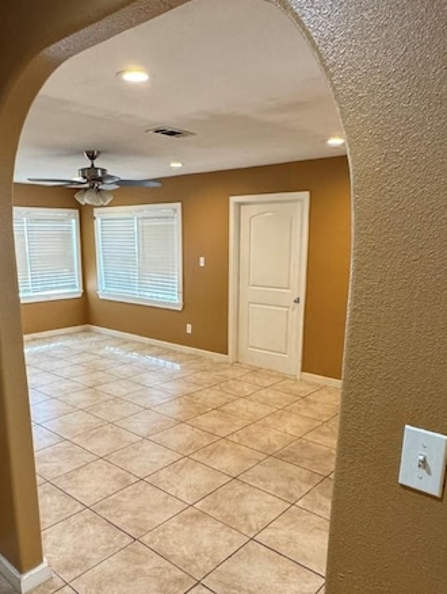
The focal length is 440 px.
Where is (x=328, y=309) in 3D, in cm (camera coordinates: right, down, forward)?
(103, 17, 474)

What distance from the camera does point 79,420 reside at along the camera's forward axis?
3.75 metres

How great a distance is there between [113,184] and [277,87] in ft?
6.14

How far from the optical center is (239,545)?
2.24 meters

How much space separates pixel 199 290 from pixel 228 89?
11.5ft

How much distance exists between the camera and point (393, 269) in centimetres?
78

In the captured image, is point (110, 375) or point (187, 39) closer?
point (187, 39)

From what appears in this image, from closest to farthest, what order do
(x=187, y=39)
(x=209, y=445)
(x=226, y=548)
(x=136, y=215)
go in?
(x=187, y=39) → (x=226, y=548) → (x=209, y=445) → (x=136, y=215)

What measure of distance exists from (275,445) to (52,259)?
475cm

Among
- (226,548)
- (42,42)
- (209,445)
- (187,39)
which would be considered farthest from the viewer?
(209,445)

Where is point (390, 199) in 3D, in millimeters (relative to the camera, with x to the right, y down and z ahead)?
(259, -148, 771)

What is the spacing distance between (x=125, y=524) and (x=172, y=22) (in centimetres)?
238

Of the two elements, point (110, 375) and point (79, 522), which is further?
point (110, 375)

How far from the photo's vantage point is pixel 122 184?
372 cm

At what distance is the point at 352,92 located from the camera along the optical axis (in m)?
0.79

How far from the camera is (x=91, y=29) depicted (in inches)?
47.4

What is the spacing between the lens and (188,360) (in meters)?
5.65

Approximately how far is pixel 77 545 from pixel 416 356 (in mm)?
2128

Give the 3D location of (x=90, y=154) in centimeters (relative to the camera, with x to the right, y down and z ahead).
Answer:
(-123, -125, 402)

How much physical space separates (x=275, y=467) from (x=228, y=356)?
2.53 metres

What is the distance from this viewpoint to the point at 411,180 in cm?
75

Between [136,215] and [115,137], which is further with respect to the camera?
[136,215]

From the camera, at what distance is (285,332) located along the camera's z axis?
16.7 feet
